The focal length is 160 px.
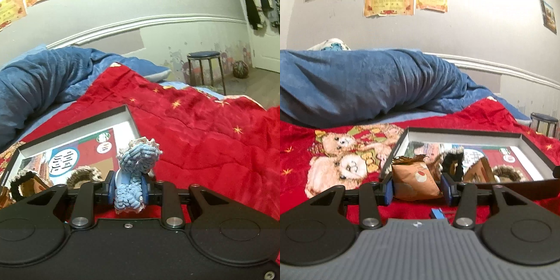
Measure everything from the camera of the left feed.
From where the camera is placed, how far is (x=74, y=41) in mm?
915

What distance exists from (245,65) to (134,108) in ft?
6.760

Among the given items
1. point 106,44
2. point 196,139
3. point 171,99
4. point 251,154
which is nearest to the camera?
point 251,154

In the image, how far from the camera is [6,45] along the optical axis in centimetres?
66.9

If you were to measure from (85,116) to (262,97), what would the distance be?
67.23 inches

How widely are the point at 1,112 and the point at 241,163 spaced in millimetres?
710

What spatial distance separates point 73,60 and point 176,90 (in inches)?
21.18

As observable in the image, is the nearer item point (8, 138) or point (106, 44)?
point (8, 138)

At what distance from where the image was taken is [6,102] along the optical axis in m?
0.435

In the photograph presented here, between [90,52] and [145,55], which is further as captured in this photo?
[145,55]

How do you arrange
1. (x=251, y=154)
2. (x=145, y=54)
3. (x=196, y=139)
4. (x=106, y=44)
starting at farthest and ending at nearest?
(x=145, y=54) > (x=106, y=44) > (x=196, y=139) > (x=251, y=154)

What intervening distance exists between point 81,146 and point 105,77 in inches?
14.56

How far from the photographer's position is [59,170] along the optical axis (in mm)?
287

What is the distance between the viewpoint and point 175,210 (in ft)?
0.219

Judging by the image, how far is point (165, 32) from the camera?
119.3cm

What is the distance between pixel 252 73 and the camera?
71.02 inches

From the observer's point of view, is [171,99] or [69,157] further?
[171,99]

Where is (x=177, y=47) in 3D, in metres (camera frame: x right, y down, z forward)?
(0.374, -0.867, 1.306)

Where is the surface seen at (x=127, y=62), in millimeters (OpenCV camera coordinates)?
(-52, -345, 651)

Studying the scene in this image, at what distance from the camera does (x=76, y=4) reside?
0.781m

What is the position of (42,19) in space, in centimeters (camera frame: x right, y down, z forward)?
(-66.6, -84.8, 72.3)

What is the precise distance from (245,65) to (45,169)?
7.584 ft

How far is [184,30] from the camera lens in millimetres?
1263
